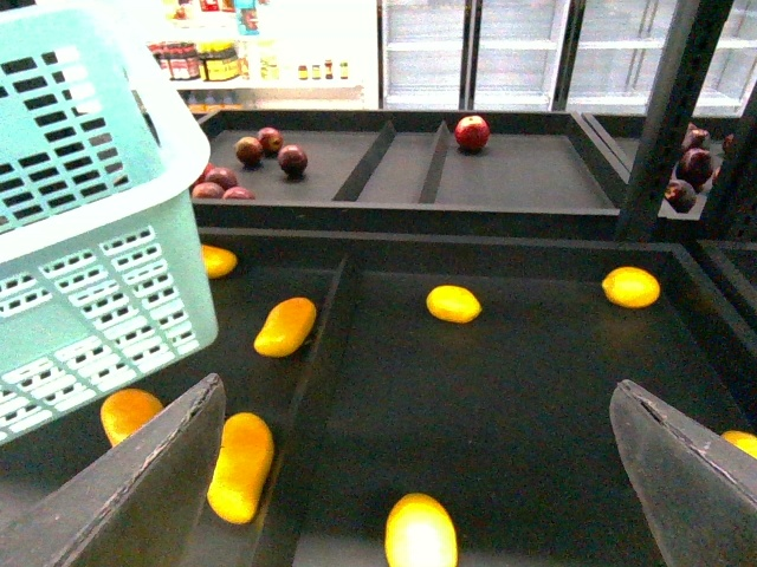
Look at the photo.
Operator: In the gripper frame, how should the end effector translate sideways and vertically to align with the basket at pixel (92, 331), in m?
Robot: Move 0.185m left and 0.097m down.
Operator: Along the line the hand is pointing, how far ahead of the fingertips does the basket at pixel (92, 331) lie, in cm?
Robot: 16.0cm in the pointing direction.
